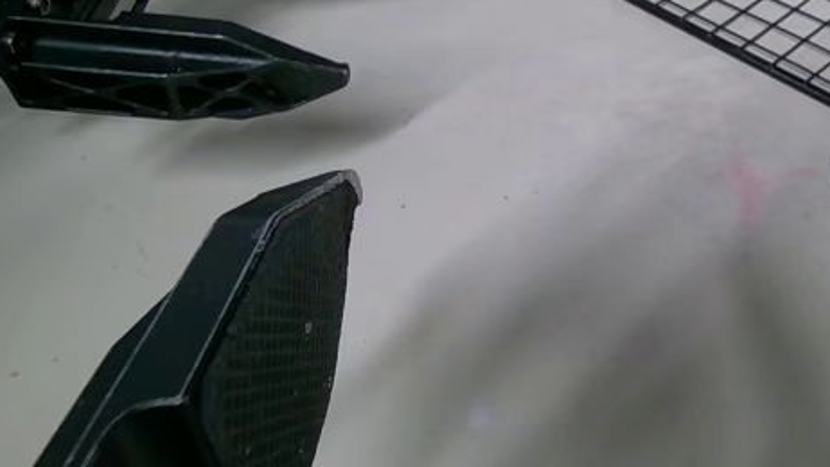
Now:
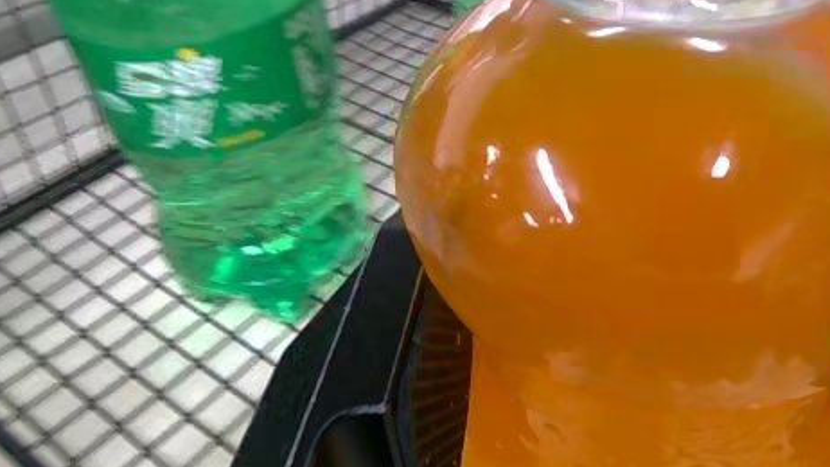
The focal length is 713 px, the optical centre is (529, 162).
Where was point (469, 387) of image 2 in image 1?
out of view
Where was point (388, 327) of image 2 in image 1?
out of view
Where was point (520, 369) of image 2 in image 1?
out of view
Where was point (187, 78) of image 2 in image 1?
out of view
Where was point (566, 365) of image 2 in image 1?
out of view
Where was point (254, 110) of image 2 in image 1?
out of view
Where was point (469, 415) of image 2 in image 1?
out of view
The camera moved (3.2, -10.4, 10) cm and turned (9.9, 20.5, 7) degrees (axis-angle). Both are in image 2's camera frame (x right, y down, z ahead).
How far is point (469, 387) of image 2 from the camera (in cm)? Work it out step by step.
Same point in image 1: out of view, so can't triangulate
Estimated depth ≈ 7.8 cm
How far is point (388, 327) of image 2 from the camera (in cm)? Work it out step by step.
Same point in image 1: out of view, so can't triangulate
Estimated depth ≈ 6.6 cm
